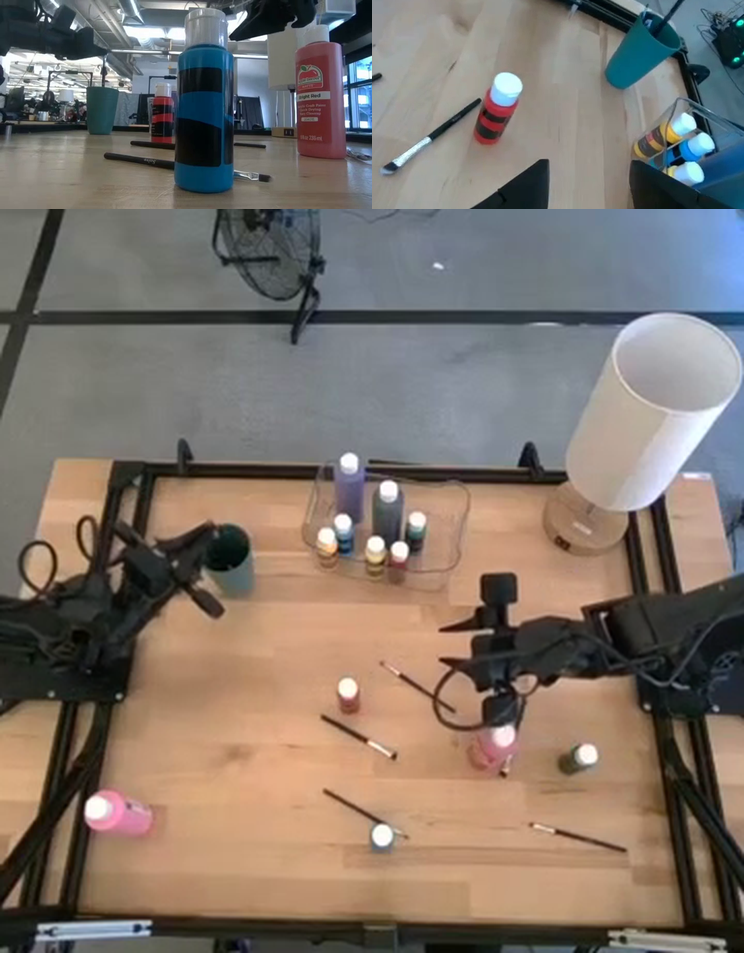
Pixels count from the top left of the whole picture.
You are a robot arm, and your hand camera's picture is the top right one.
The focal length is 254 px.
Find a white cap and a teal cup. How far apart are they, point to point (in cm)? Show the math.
White cap: pixel (507, 88), depth ≈ 23.9 cm
Teal cup: pixel (640, 51), depth ≈ 40.9 cm
Gap in the image plane ≈ 19.3 cm
Depth gap = 40.9 − 23.9 = 17.0 cm
Total distance = √(gap in the image plane² + depth gap²) = √(19.3² + 17.0²) = 25.7 cm
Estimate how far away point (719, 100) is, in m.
2.571
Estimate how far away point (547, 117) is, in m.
0.372
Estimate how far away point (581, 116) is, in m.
0.402
